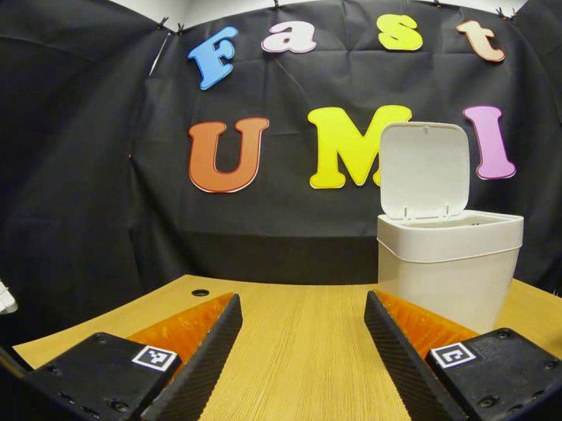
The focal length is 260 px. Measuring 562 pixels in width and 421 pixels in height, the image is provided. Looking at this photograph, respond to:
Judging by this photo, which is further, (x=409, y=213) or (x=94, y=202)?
(x=94, y=202)

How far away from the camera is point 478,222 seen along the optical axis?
34.3cm

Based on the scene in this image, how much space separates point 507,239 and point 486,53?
935mm

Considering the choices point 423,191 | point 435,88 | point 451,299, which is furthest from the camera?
point 435,88

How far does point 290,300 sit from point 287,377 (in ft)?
1.049

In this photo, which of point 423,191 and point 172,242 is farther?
point 172,242

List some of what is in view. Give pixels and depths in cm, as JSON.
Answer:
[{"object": "wooden table", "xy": [293, 368], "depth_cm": 32.2}, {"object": "white desktop bin", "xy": [450, 266], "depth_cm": 25.3}]

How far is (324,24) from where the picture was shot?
726 mm

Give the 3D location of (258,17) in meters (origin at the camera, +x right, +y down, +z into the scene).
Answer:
(-0.124, -0.929, 0.783)

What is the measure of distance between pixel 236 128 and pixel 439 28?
95.0 centimetres

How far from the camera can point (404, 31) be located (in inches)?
25.57

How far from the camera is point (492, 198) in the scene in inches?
23.56

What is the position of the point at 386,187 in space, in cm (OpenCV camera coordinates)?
(18.2, -4.3, 40.9)

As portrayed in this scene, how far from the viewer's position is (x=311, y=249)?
73.8 centimetres

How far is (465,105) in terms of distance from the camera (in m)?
0.609

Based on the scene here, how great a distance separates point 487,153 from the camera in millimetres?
588

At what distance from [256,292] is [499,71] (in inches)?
48.70

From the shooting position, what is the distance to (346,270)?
0.720 metres
